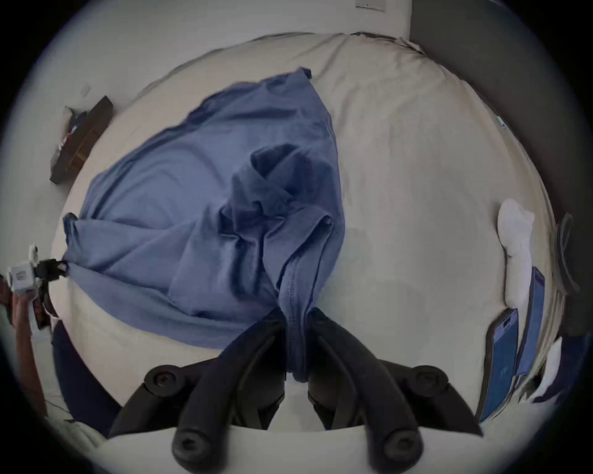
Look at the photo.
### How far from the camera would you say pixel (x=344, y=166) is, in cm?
16.6 cm

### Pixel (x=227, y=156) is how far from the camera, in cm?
18.2 cm

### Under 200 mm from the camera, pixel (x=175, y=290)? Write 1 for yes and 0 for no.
1

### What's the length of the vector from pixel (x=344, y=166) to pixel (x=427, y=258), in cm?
12.1 cm

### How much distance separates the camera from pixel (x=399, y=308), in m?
0.122 m

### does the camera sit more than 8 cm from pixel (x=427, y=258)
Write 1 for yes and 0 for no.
1

